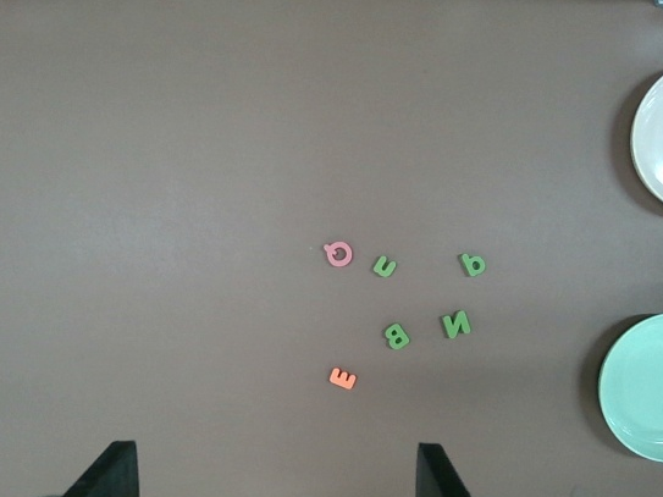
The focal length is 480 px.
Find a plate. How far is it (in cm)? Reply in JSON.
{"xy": [646, 382], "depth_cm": 63.4}
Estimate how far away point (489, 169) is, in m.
0.628
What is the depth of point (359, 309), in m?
0.638
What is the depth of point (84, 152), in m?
0.632
